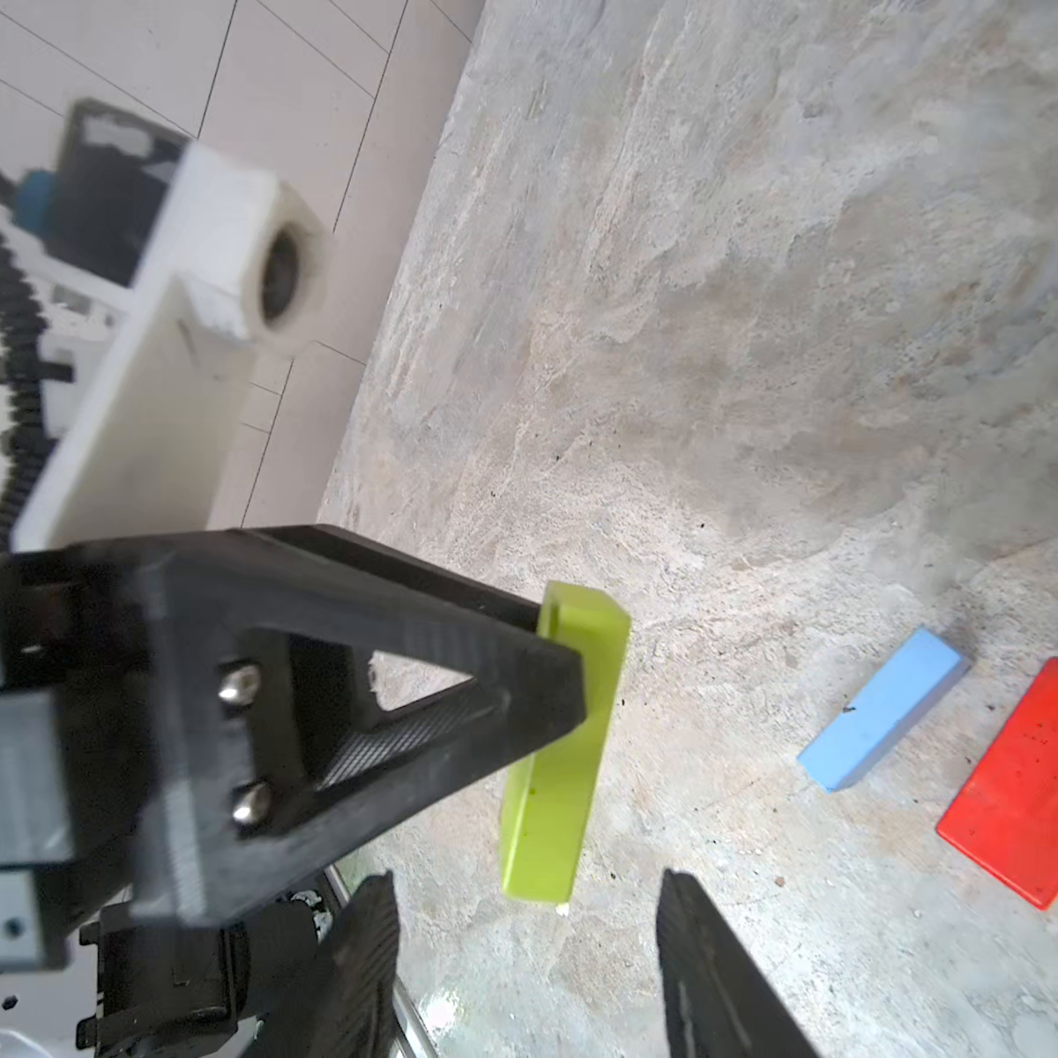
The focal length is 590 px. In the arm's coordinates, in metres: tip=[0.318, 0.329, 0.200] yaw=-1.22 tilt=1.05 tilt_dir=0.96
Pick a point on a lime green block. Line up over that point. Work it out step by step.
Lime green block: at (553, 780)
Spot straight below the gripper: (871, 835)
Offset right in the image ≈ -0.015 m
Offset up in the image ≈ 0.018 m
Image right, in the arm's axes = (cos(yaw), sin(yaw)) = (cos(-1.22), sin(-1.22)) = (0.344, -0.939)
Image up, in the arm's axes = (-sin(yaw), cos(yaw)) = (0.939, 0.344)
Move = offset right × image right + offset up × image up = -0.015 × (0.344, -0.939) + 0.018 × (0.939, 0.344) = (0.012, 0.020) m
New position = tip + move = (0.318, 0.329) + (0.012, 0.020) = (0.330, 0.349) m
Distance to move = √(0.012² + 0.020²) = 0.023 m
Lined up to begin with (within 0.02 m)? 0.023 ≥ 0.02, so no
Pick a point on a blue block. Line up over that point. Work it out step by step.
Blue block: at (923, 670)
Spot straight below the gripper: (871, 835)
Offset right in the image ≈ 0.033 m
Offset up in the image ≈ 0.049 m
Image right, in the arm's axes = (cos(yaw), sin(yaw)) = (cos(-1.22), sin(-1.22)) = (0.344, -0.939)
Image up, in the arm's axes = (-sin(yaw), cos(yaw)) = (0.939, 0.344)
Move = offset right × image right + offset up × image up = 0.033 × (0.344, -0.939) + 0.049 × (0.939, 0.344) = (0.057, -0.014) m
New position = tip + move = (0.318, 0.329) + (0.057, -0.014) = (0.375, 0.315) m
Distance to move = √(0.057² + (-0.014)²) = 0.059 m
Lined up to begin with (within 0.02 m)? 0.059 ≥ 0.02, so no
